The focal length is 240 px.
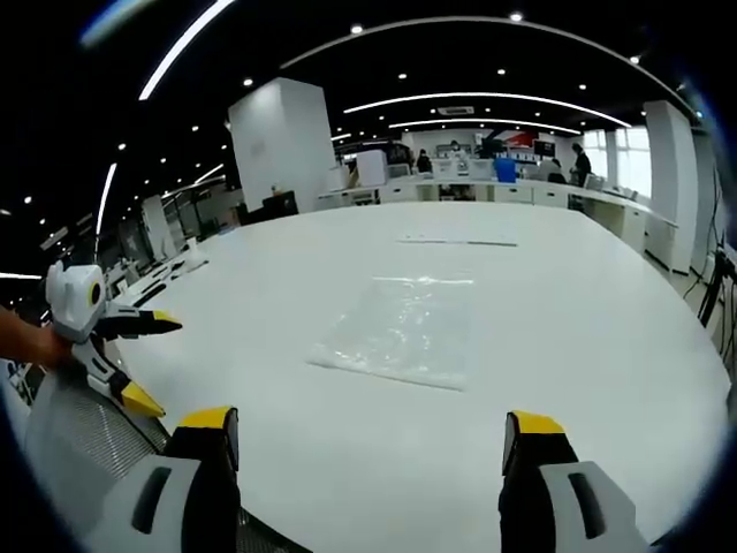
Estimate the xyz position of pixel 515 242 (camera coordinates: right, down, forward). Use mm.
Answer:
(345, -126, 494)

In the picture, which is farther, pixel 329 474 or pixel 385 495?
pixel 329 474

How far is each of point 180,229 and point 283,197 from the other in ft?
13.668

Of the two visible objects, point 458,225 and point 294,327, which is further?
point 458,225

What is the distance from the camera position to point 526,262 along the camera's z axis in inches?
15.81

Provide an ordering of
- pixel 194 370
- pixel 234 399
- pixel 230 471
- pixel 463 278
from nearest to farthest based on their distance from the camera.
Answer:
pixel 230 471 → pixel 234 399 → pixel 194 370 → pixel 463 278

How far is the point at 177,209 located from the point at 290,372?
6.338 metres

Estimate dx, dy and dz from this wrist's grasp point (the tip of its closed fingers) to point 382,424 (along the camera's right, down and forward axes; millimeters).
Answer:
(0, 52, 55)

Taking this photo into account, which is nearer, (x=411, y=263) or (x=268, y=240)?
(x=411, y=263)

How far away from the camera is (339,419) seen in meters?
0.192

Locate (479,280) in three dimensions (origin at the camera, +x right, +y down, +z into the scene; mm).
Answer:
(178, -24, 366)

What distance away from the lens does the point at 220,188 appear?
4.582 metres

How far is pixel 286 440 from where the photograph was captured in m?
0.176

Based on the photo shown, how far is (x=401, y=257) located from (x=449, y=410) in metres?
0.364

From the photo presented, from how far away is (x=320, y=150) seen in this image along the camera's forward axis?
8.660 feet

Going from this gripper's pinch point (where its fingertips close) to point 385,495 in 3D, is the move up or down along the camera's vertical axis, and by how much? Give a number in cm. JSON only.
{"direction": "down", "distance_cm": 8.4}

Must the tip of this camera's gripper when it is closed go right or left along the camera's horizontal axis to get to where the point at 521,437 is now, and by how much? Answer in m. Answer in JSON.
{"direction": "right", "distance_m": 0.048}

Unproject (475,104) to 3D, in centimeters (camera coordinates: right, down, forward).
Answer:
(245.1, -444.6, 394.7)

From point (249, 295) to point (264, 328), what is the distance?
0.152m

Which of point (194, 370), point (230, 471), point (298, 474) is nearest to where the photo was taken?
point (230, 471)

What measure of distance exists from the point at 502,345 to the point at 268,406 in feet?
0.834

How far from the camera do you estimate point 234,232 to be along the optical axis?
142.8 centimetres

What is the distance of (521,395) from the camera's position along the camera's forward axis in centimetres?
17.5

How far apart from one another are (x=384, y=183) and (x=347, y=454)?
2.487 m

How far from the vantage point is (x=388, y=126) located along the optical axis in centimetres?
493.7

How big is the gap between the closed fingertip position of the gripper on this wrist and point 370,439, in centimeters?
7.5

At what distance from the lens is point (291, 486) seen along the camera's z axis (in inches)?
5.36
